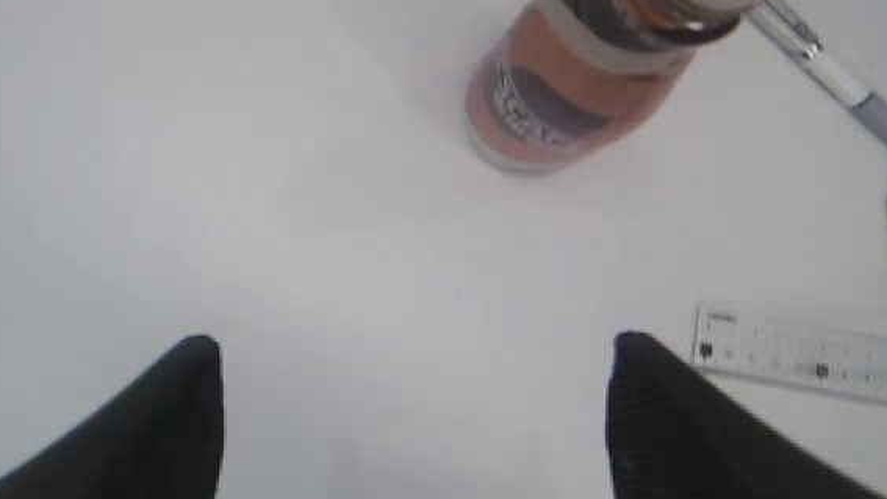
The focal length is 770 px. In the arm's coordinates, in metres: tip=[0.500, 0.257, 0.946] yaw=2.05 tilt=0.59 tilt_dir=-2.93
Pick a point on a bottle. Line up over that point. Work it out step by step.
Bottle: pixel (598, 49)
Spot straight below the gripper: (326, 361)
Error right in the image ≈ 0.064 m
Error up in the image ≈ 0.089 m
Image right, in the arm's axes = (cos(yaw), sin(yaw)) = (cos(2.05), sin(2.05)) = (-0.461, 0.887)
Image up, in the arm's axes = (-sin(yaw), cos(yaw)) = (-0.887, -0.461)
Move = error right · image right + error up · image up = 0.064 · (-0.461, 0.887) + 0.089 · (-0.887, -0.461) = (-0.108, 0.016) m
Target = tip + move = (0.500, 0.257) + (-0.108, 0.016) = (0.392, 0.273) m
Distance to move = √((-0.108)² + 0.016²) = 0.109 m
Lined up already (within 0.02 m)? 0.109 ≥ 0.02, so no
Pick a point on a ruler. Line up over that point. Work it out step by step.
Ruler: pixel (740, 341)
Spot straight below the gripper: (326, 361)
Error right in the image ≈ 0.175 m
Error up in the image ≈ 0.010 m
Image right, in the arm's axes = (cos(yaw), sin(yaw)) = (cos(2.05), sin(2.05)) = (-0.461, 0.887)
Image up, in the arm's axes = (-sin(yaw), cos(yaw)) = (-0.887, -0.461)
Move = error right · image right + error up · image up = 0.175 · (-0.461, 0.887) + 0.010 · (-0.887, -0.461) = (-0.090, 0.151) m
Target = tip + move = (0.500, 0.257) + (-0.090, 0.151) = (0.410, 0.408) m
Distance to move = √((-0.090)² + 0.151²) = 0.176 m
Lined up already (within 0.02 m)? 0.176 ≥ 0.02, so no
